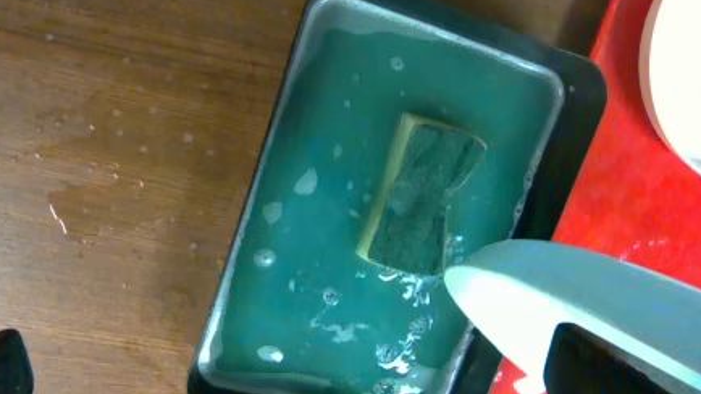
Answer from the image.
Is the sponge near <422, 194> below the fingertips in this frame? no
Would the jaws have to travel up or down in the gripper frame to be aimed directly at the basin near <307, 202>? down
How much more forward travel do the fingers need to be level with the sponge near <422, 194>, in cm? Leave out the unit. 21.6
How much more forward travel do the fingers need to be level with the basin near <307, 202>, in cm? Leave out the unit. 21.8
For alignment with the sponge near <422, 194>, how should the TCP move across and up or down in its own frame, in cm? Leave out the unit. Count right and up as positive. 8.0, -8.5
